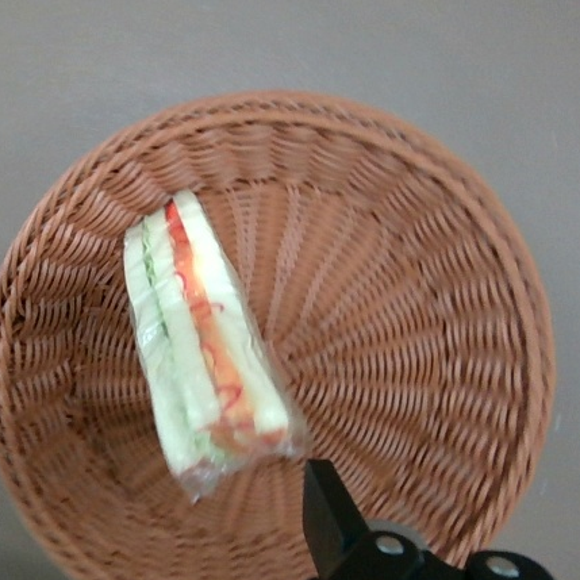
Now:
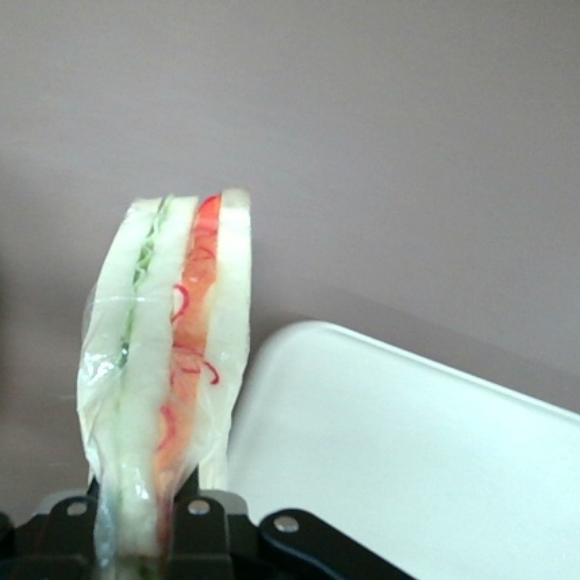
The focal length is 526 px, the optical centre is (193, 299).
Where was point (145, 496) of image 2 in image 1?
moved
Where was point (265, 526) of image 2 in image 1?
on the gripper
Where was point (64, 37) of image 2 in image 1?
[573, 75]
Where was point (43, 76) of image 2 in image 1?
[551, 115]
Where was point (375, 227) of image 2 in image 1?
out of view
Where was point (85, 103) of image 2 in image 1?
out of view
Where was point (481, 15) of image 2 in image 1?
out of view
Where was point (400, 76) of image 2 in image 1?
out of view
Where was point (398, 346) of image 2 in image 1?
out of view
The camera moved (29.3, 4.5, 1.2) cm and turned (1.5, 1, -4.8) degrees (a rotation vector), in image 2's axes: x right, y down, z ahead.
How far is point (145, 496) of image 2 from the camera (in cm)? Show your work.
Same point in image 1: it moved, so can't triangulate
Depth by eye ~ 11.8 cm
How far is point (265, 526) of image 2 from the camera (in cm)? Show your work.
Same point in image 1: it moves with the camera, so can't triangulate
Depth by eye ~ 10.9 cm
